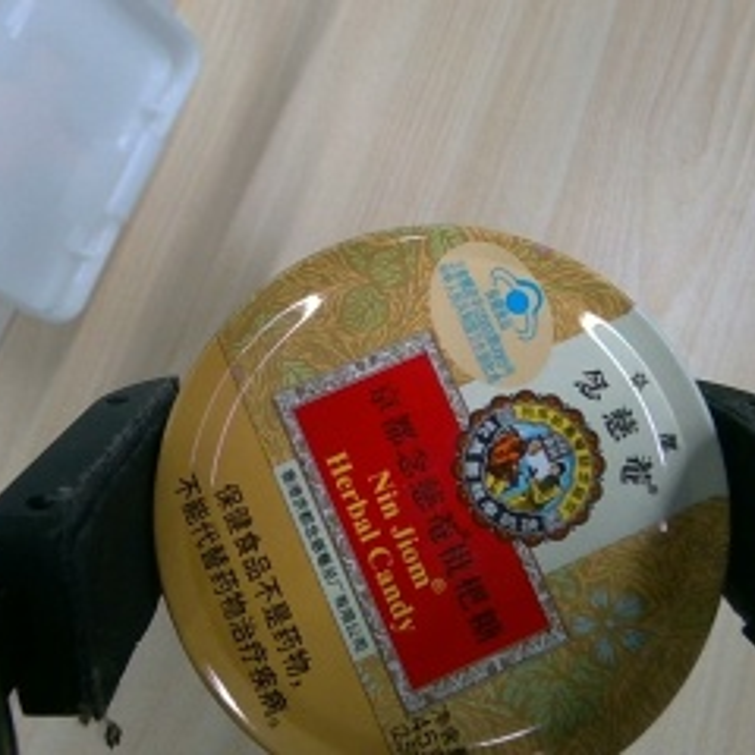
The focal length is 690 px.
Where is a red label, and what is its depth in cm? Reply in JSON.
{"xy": [445, 574], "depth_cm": 7.8}
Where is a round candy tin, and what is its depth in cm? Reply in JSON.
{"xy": [445, 511], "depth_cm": 7.8}
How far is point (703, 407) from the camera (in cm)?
8.1
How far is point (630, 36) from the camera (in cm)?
22.2
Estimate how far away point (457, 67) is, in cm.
21.5
